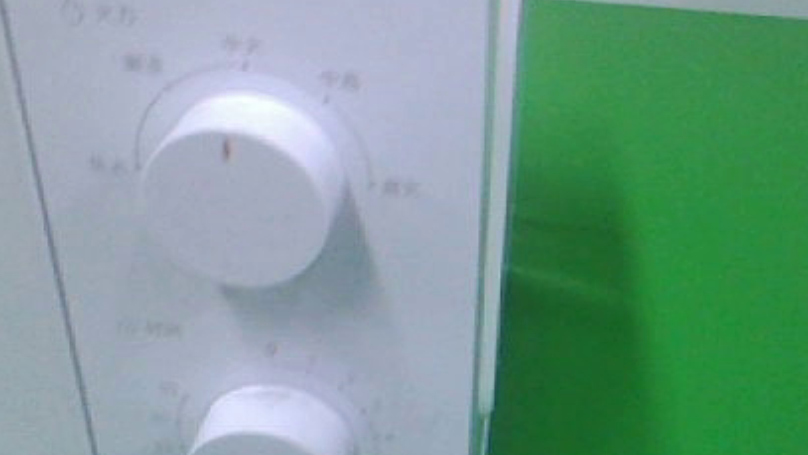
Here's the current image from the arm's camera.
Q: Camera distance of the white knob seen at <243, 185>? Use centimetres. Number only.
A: 19.5
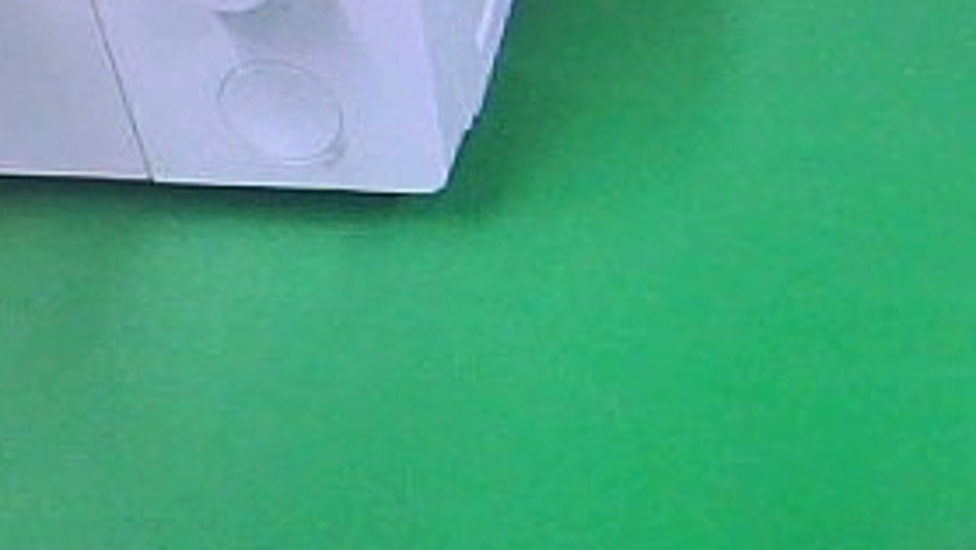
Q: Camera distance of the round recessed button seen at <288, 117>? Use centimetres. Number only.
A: 50.2
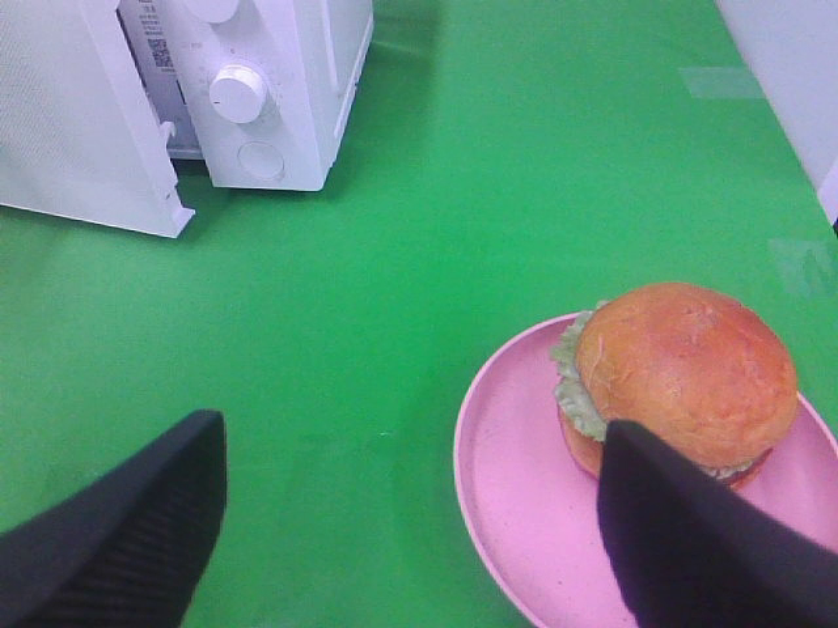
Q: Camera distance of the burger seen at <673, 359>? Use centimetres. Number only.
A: 30.4
